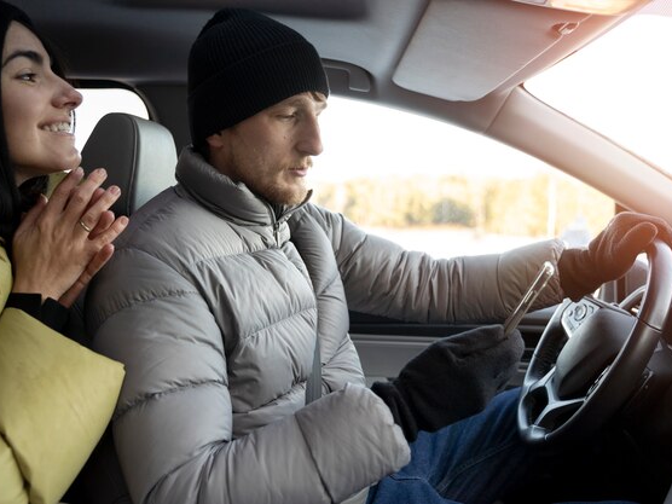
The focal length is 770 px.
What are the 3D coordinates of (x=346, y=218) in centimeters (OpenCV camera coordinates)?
(3, -9, 193)

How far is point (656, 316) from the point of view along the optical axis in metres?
1.32

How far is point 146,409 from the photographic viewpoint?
1.11 m

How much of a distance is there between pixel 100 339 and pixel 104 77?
4.69 ft

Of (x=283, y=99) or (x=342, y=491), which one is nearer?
(x=342, y=491)

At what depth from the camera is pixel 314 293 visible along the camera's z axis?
1.63 metres

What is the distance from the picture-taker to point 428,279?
6.20 feet

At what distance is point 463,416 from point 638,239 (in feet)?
1.78

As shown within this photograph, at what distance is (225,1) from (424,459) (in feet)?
4.06

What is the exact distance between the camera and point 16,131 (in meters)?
1.24

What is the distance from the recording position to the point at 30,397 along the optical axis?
1009mm

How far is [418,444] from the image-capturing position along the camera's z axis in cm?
164

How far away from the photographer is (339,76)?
2.27m

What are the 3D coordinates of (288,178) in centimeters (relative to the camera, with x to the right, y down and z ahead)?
(-9, -15, 152)

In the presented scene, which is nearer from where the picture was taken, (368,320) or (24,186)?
(24,186)

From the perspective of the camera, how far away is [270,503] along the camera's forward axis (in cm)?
107

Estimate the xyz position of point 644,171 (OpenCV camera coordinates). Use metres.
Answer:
(0.79, -0.21, 1.99)

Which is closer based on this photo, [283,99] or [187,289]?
[187,289]

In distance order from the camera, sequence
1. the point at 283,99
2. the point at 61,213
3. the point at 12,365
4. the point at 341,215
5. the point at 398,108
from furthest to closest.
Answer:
the point at 398,108, the point at 341,215, the point at 283,99, the point at 61,213, the point at 12,365

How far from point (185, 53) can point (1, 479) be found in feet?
5.14

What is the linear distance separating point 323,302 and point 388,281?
30 cm

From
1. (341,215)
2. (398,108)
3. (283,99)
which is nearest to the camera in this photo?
(283,99)

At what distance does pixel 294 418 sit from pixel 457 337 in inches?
14.7
